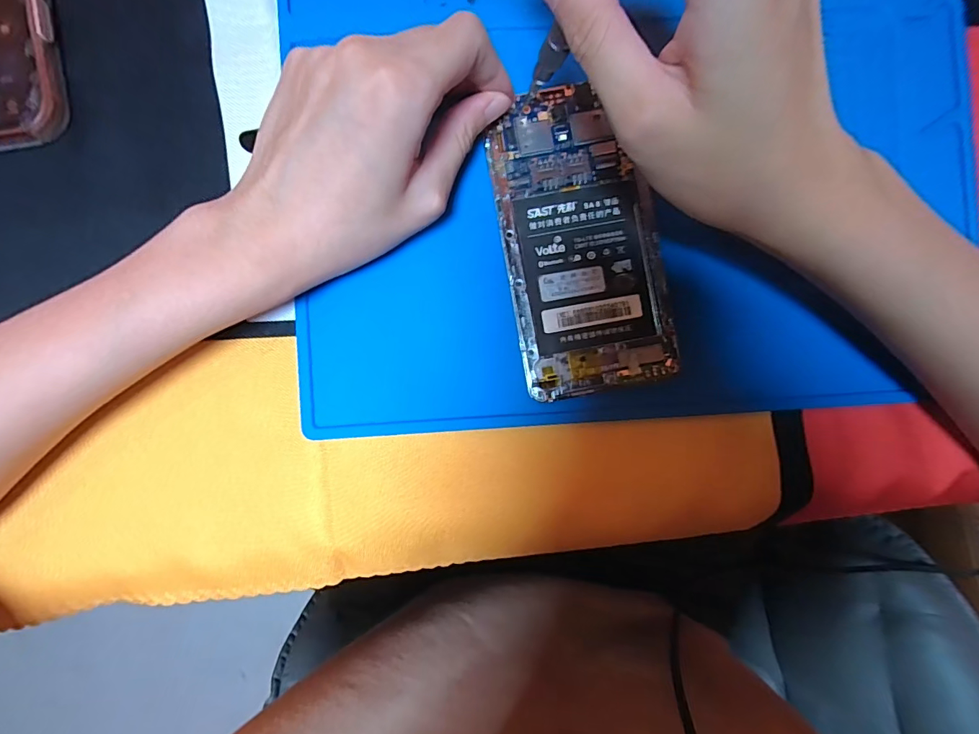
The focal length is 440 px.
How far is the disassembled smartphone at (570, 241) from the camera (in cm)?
20.0
